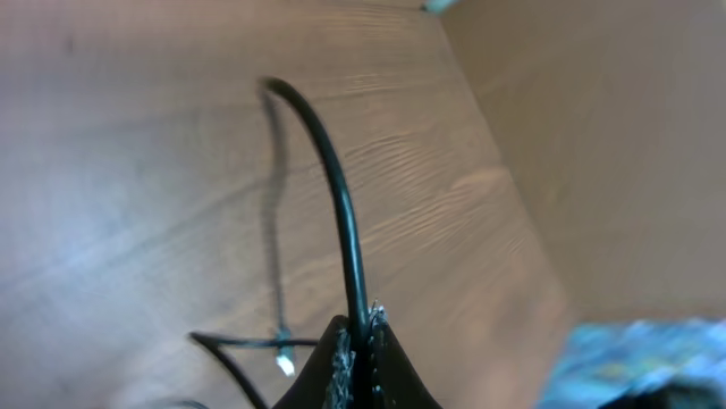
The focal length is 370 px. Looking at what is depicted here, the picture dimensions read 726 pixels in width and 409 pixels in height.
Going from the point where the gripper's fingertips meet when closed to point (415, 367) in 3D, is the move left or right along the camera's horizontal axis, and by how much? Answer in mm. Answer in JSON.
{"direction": "right", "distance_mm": 73}

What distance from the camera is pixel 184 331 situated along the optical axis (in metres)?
0.347

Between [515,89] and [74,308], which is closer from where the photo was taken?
[74,308]

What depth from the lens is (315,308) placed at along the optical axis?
0.443 m

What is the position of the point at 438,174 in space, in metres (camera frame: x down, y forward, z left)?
(-0.057, 0.683, -0.137)

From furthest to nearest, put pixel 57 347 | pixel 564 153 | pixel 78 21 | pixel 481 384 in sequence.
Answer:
1. pixel 564 153
2. pixel 481 384
3. pixel 78 21
4. pixel 57 347

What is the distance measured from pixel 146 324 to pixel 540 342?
0.709 m

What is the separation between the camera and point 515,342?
68.6cm

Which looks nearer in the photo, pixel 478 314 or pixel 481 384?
pixel 481 384

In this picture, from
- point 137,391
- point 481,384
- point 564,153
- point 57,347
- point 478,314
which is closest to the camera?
point 57,347

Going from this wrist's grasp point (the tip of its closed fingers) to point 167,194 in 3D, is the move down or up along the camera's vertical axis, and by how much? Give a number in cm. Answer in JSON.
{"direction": "up", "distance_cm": 4.4}

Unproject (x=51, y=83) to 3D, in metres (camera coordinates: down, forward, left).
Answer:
(-0.112, 0.335, 0.287)

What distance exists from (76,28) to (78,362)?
1.030ft

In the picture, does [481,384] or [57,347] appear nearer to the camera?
[57,347]

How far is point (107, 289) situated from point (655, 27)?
2.873 feet

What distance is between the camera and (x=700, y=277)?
70.1 centimetres

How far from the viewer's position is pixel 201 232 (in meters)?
0.382

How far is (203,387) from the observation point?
0.343 metres

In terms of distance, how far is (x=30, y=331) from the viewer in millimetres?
280

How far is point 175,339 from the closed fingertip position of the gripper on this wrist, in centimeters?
31.4

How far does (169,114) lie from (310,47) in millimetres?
255

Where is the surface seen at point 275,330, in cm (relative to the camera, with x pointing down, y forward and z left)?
(13.6, 40.3, 9.8)

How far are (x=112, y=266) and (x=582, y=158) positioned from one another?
824mm

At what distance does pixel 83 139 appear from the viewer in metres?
0.339

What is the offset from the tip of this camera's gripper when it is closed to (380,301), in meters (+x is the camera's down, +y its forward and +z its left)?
(0.099, 0.413, -0.023)

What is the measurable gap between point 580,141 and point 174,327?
789 mm

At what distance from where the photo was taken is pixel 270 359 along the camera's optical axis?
391 millimetres
